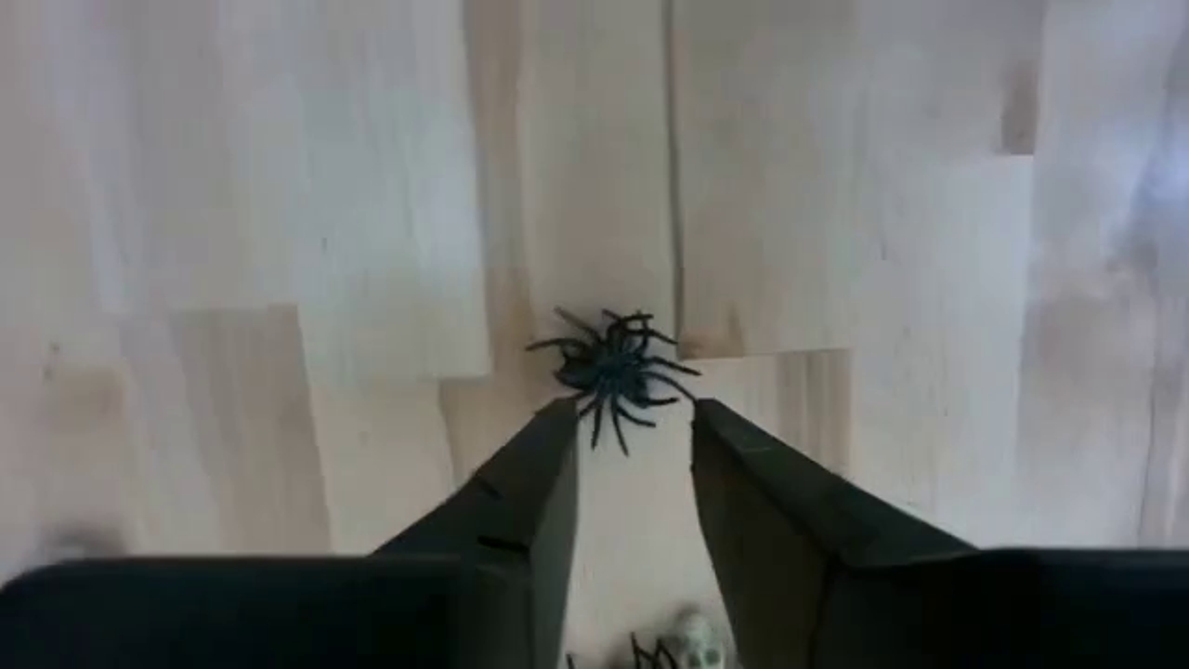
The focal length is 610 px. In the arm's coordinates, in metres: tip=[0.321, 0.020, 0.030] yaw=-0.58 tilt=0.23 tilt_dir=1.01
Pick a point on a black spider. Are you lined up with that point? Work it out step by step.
Black spider: at (615, 372)
Spot straight below the gripper: (636, 388)
Error right in the image ≈ -0.005 m
Error up in the image ≈ 0.004 m
Image right, in the arm's axes = (cos(yaw), sin(yaw)) = (cos(-0.58), sin(-0.58)) = (0.836, -0.548)
Image up, in the arm's axes = (-sin(yaw), cos(yaw)) = (0.548, 0.836)
Move = error right · image right + error up · image up = -0.005 · (0.836, -0.548) + 0.004 · (0.548, 0.836) = (-0.002, 0.006) m
Target = tip + move = (0.321, 0.020) + (-0.002, 0.006) = (0.319, 0.026) m
Distance to move = √((-0.002)² + 0.006²) = 0.006 m
Lined up (within 0.02 m)? 0.006 < 0.02, so yes
